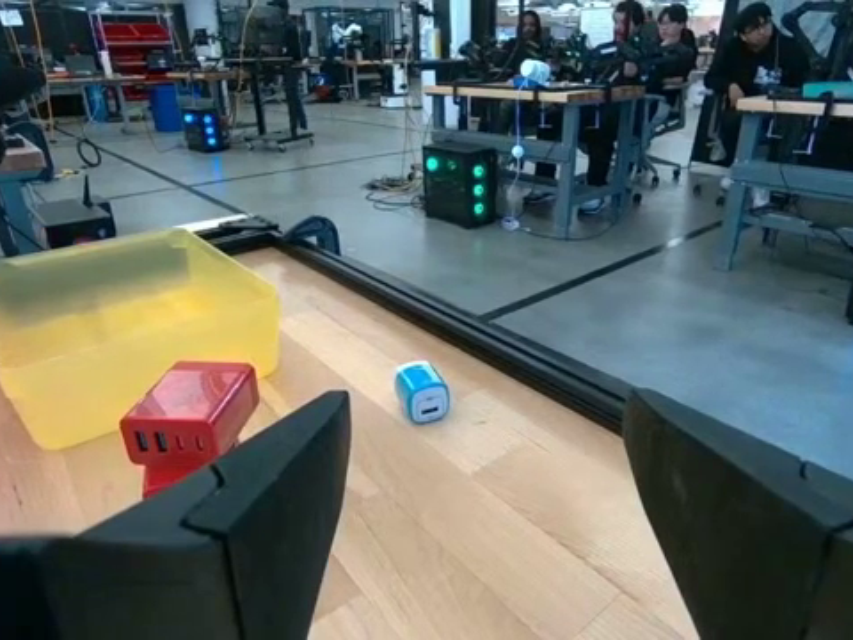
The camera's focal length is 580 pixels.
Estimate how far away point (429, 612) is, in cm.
26.3
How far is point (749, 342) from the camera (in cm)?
217.8
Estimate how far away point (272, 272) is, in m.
0.666
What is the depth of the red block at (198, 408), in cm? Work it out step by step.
True span ≈ 6.7 cm
Opposite edges: (146, 466), (241, 363)
Apparent span = sqrt((241 - 146)^2 + (466 - 363)^2) = 140 px
Depth = focal length * true span / apparent span = 580 * 6.7 / 140 = 27.8 cm
